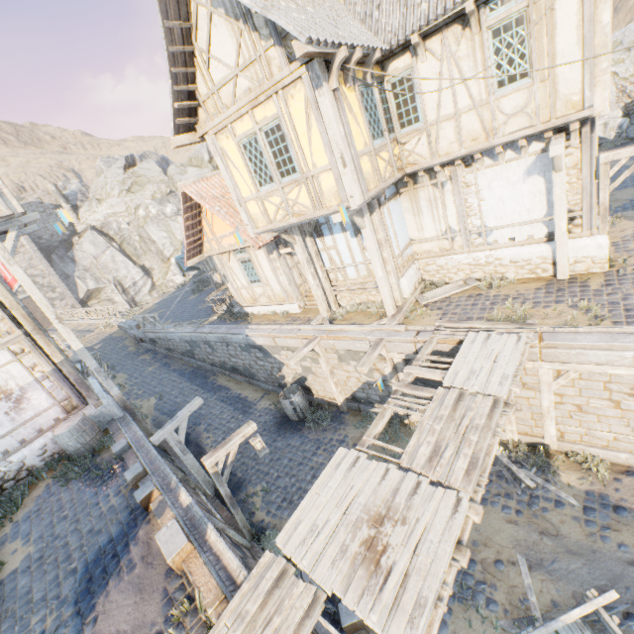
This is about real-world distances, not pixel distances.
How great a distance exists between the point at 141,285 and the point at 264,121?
40204mm

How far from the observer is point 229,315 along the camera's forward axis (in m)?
16.6

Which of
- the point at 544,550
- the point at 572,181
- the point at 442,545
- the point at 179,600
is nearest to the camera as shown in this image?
the point at 442,545

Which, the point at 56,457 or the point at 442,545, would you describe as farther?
the point at 56,457

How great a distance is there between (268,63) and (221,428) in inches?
503

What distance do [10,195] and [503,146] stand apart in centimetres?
1357

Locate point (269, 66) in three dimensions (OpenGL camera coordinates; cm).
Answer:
(-103, 548, -695)

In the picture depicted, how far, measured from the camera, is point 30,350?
9672 millimetres

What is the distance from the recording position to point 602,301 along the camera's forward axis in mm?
7613

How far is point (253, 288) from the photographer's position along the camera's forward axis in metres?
14.9

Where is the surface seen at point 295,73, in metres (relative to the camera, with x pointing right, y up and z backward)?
(-0.45, 5.15, -6.71)

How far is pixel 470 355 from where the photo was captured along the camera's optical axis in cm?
725

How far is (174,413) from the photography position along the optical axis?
15.2m

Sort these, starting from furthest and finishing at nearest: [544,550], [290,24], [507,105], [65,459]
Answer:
1. [65,459]
2. [507,105]
3. [544,550]
4. [290,24]

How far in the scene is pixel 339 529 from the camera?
4938 mm

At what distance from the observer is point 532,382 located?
7.68 m

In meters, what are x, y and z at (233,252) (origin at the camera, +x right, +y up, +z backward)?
(-3.74, 2.90, -14.16)

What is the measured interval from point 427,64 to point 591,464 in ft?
34.4

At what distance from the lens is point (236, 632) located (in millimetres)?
4230

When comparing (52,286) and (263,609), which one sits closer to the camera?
(263,609)

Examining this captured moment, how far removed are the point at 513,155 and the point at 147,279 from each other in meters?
43.2

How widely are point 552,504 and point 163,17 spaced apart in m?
13.8
